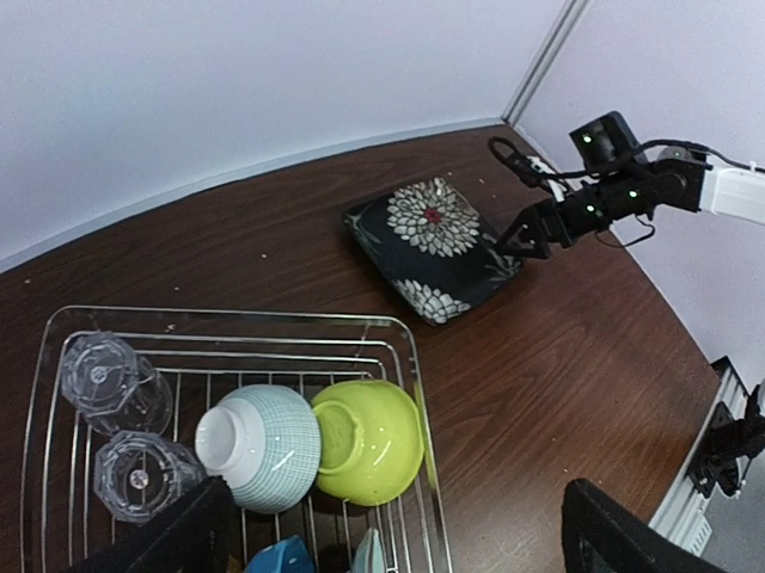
Moving the rack at pixel [210, 352] horizontally to reach the lime-green bowl at pixel [373, 448]: right or left? Right
Measured against the small pale bowl at pixel [258, 441], does the lime-green bowl at pixel [373, 448] sit left or right in the frame? Right
Compared to the rack at pixel [210, 352], is the small pale bowl at pixel [258, 441] down or up on screen? Down
